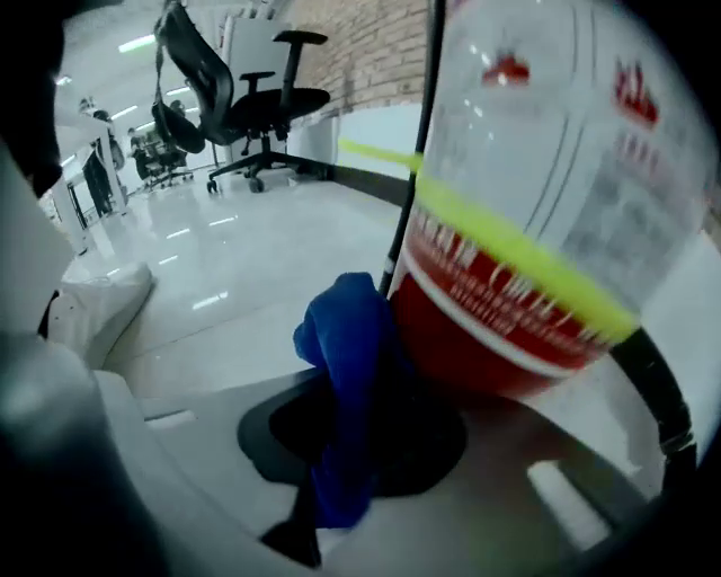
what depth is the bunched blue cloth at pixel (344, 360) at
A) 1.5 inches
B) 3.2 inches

B) 3.2 inches

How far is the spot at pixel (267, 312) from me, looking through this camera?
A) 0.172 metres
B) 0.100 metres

A) 0.172 metres

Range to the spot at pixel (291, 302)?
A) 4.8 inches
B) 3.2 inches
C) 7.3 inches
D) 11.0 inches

C) 7.3 inches

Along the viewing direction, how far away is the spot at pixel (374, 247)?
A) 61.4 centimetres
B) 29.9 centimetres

B) 29.9 centimetres

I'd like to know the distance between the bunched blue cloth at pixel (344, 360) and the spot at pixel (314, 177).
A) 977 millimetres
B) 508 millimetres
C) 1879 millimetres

A) 977 millimetres

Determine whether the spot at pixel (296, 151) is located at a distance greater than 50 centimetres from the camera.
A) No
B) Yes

B) Yes

